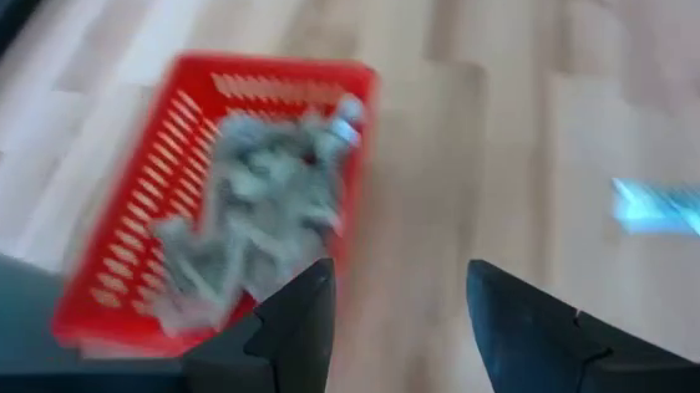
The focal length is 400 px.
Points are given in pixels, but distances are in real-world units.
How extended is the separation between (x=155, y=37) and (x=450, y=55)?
222 mm

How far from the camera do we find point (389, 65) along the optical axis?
280mm

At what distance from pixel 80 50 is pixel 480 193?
31.3 cm

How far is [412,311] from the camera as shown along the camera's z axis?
8.13 inches

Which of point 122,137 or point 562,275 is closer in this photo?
point 562,275

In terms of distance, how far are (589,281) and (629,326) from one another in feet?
0.089

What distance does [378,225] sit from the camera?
9.01 inches

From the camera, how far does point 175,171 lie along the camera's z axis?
22.3 centimetres

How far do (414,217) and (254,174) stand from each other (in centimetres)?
9.1

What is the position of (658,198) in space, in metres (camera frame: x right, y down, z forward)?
(0.165, 0.001, 0.208)

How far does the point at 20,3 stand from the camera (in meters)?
0.333

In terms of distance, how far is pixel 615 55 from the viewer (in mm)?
264

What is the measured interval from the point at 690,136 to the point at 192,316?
0.298 metres

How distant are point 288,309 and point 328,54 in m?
0.247

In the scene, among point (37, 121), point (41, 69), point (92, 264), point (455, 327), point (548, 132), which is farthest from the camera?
point (41, 69)

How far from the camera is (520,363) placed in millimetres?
75

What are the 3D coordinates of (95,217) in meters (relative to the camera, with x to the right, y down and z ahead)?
(-0.155, 0.013, 0.251)

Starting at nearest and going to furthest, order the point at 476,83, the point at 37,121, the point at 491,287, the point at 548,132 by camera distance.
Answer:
the point at 491,287 < the point at 548,132 < the point at 476,83 < the point at 37,121

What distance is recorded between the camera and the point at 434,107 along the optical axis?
0.261m

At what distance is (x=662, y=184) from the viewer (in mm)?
221

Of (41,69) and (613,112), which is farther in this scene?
(41,69)

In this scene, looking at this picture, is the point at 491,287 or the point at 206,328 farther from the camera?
the point at 206,328

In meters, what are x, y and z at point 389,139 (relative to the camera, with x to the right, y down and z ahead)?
(0.025, -0.035, 0.254)
